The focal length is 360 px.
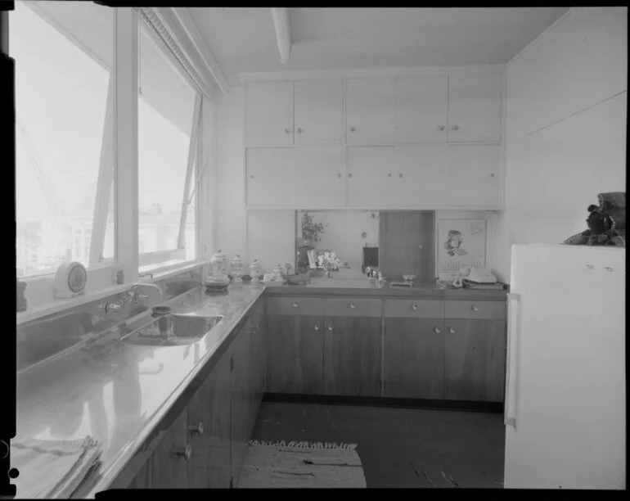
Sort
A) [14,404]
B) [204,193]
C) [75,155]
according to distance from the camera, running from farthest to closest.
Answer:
[204,193], [75,155], [14,404]

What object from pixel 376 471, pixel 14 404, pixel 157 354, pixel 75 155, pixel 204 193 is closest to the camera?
pixel 14 404

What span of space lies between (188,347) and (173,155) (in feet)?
6.56

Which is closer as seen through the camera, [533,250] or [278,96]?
[533,250]

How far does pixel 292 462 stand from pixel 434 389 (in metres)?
1.34

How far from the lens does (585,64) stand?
2.21 m

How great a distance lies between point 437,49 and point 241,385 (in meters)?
2.91

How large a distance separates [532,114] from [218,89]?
2790 millimetres

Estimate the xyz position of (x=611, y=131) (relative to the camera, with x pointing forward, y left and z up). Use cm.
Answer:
(201, -165, 66)

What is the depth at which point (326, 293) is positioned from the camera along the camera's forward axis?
3.05m

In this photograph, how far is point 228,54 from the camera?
118 inches

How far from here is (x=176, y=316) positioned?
2109 millimetres

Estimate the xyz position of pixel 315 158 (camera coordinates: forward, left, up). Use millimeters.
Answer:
(3295, -4, 843)

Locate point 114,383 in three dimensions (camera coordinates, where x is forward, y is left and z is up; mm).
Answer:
(1158, 644, -428)

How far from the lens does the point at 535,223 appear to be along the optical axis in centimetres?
277

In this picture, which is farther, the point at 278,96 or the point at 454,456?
the point at 278,96

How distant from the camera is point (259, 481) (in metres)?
2.06

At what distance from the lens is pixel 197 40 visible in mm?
2637

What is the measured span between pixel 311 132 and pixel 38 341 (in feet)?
8.58

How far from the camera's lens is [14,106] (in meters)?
0.55

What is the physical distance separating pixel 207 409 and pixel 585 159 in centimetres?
255

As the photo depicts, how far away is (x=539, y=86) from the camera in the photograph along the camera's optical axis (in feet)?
8.87

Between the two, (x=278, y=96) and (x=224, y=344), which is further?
(x=278, y=96)
